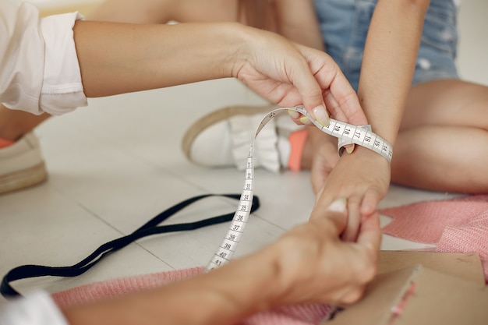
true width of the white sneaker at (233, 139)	3 in.
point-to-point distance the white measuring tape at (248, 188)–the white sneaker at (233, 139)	11 in.
